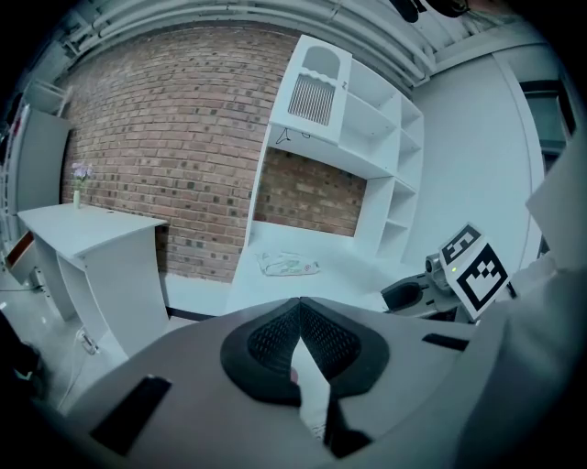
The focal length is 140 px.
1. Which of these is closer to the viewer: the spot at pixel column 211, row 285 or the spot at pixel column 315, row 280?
spot at pixel column 315, row 280
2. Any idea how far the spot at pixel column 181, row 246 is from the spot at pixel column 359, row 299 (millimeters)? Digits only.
980
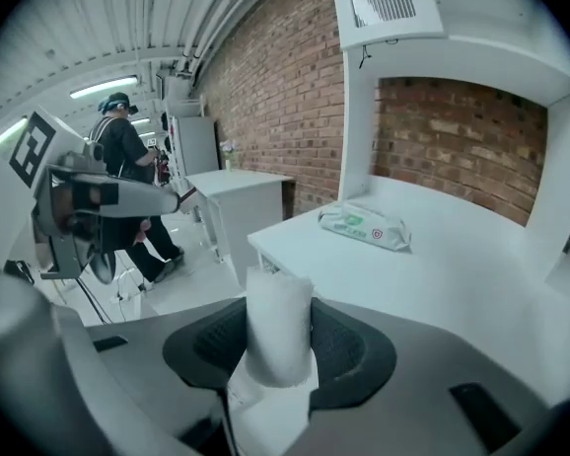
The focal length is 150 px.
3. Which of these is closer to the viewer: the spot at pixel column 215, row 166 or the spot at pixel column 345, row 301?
spot at pixel column 345, row 301
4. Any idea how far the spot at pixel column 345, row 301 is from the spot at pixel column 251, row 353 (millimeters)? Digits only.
131
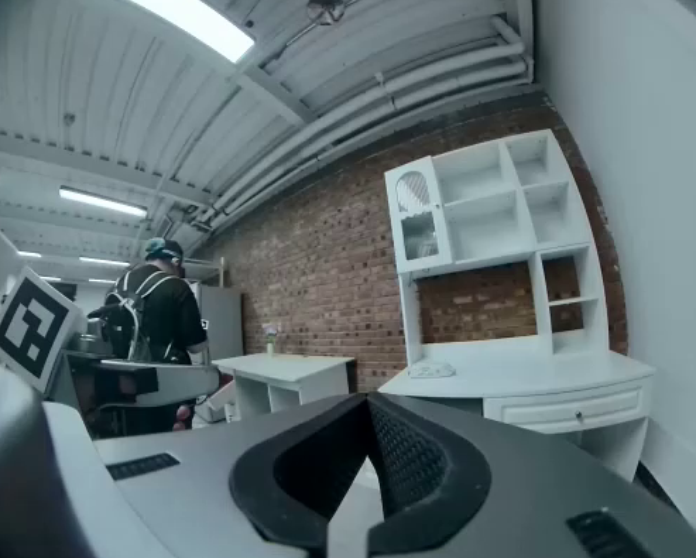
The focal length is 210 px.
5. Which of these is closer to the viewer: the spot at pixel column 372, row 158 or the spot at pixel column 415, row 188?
spot at pixel column 415, row 188
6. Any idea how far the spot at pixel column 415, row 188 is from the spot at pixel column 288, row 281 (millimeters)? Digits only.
1439
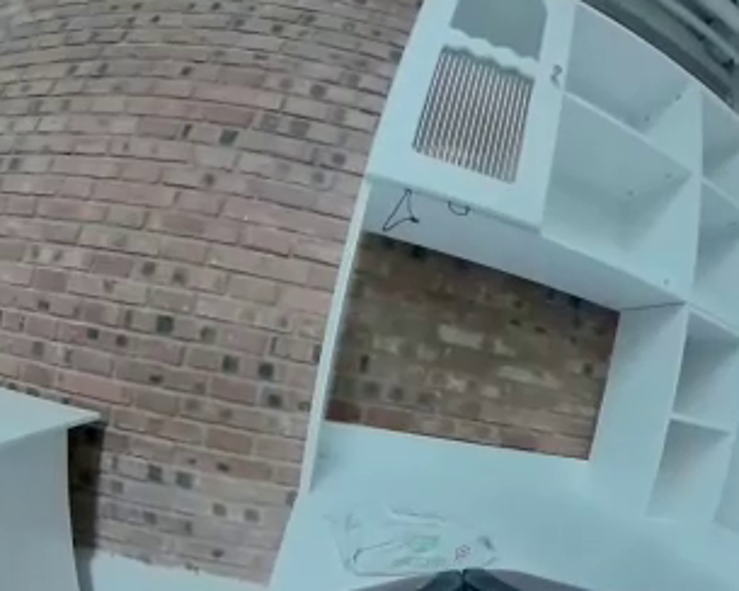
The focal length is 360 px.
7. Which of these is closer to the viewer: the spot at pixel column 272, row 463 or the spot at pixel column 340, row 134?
spot at pixel column 272, row 463
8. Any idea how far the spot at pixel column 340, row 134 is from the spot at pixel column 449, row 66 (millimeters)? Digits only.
363
